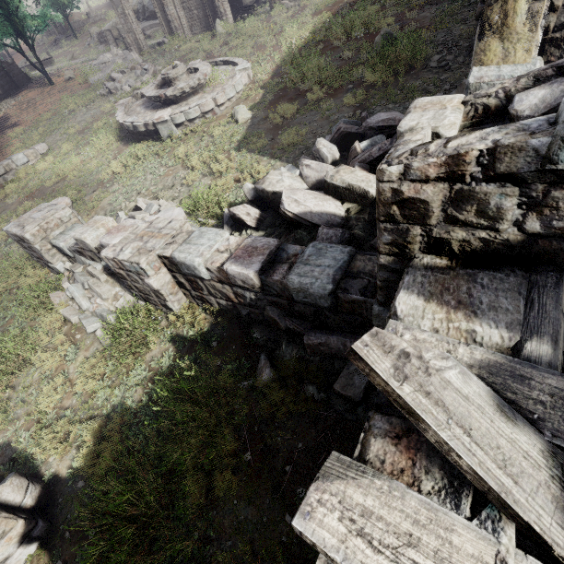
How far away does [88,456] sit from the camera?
190 inches

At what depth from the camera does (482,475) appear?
3.65 feet

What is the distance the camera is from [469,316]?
181 centimetres

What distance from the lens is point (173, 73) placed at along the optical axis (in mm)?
12047

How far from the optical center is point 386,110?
7944 millimetres

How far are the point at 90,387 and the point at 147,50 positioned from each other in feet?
89.1

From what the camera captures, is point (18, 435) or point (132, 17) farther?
point (132, 17)

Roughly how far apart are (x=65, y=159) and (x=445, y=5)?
16.8 m

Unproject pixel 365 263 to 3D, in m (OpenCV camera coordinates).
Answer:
(1.10, -0.25, 3.90)

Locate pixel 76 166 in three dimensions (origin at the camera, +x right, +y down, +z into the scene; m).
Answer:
(-9.31, -5.22, 13.25)

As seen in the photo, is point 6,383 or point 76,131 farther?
point 76,131

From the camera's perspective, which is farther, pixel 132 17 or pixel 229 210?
pixel 132 17

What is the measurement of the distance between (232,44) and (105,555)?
21211 millimetres

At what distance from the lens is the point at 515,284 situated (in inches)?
74.6

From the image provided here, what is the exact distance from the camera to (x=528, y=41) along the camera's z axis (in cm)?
386

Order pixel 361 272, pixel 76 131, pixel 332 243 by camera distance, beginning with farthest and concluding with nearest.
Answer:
1. pixel 76 131
2. pixel 332 243
3. pixel 361 272

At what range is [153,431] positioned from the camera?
4.94 metres

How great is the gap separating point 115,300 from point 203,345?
2774 millimetres

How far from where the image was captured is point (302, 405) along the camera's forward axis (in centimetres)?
424

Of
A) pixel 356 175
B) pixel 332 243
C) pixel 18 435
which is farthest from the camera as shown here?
pixel 18 435

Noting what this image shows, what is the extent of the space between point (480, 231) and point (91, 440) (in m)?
6.38

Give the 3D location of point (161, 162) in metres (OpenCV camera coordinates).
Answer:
(-4.40, -4.36, 10.75)

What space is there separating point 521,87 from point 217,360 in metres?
5.13
